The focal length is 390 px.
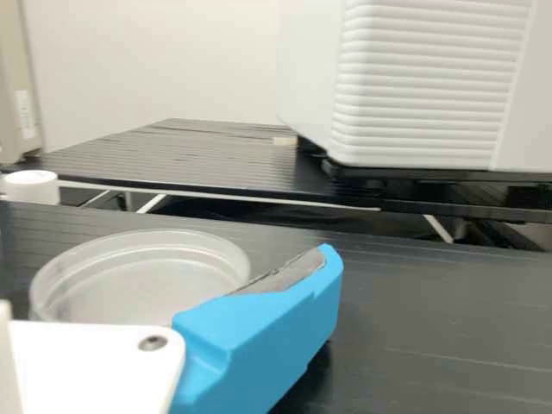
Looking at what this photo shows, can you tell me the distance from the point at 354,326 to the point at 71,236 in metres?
0.19

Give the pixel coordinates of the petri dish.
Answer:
(143, 281)

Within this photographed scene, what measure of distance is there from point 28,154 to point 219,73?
679 millimetres

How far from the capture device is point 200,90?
1.04 meters

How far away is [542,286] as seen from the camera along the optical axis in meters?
0.22

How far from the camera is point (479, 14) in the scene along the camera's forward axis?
0.27 meters

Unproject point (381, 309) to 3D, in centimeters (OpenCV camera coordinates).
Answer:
(5.1, 4.9, 18.7)

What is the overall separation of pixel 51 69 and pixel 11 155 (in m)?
0.84

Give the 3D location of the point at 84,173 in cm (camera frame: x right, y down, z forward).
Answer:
(-19.4, -3.3, 39.7)

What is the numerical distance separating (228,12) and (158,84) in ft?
0.87

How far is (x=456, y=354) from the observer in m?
0.16

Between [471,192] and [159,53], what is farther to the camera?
[159,53]

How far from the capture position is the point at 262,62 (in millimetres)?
1004

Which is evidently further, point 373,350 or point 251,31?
point 251,31

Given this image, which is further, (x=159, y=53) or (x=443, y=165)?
(x=159, y=53)

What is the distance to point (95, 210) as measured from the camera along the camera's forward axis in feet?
0.96

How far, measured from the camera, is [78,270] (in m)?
0.19

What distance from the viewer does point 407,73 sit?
28.3 cm
